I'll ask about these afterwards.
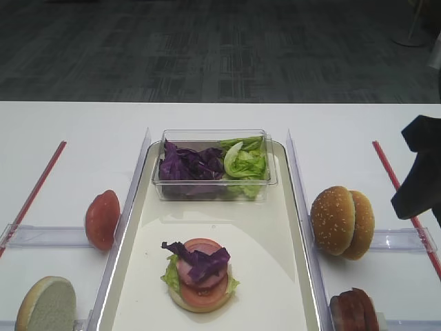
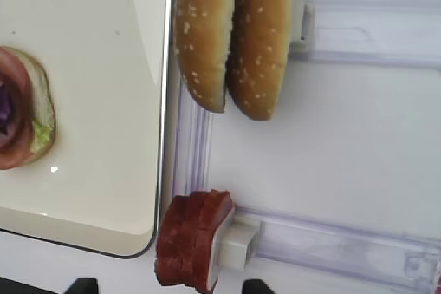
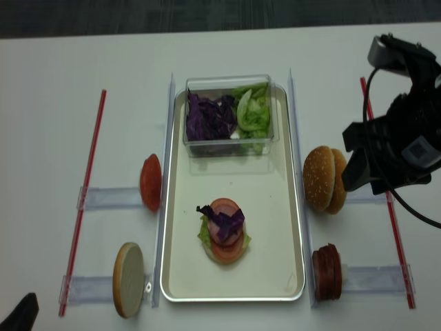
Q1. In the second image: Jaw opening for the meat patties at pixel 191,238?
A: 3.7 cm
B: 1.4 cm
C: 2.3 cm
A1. A

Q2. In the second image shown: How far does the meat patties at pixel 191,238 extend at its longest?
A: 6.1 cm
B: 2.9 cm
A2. A

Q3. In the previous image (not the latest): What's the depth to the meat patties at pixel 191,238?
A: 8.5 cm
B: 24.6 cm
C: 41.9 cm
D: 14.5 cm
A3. B

